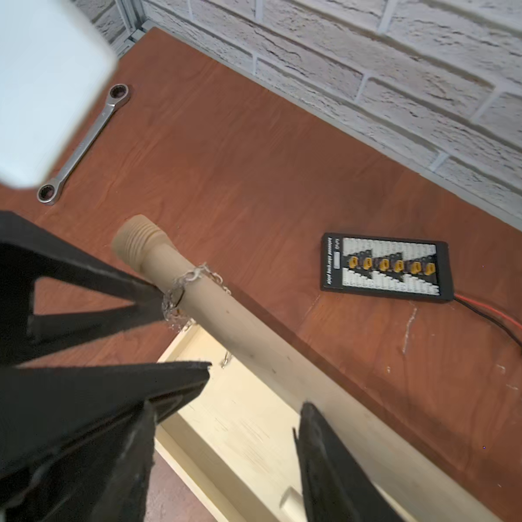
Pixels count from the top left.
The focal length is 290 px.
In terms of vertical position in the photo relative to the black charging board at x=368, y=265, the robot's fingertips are further down.
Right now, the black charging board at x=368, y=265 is 30.7 centimetres from the gripper tips.
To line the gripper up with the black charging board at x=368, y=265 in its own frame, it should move 16.6 centimetres right and 7.7 centimetres down.
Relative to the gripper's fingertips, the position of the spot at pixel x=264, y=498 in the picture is lower.
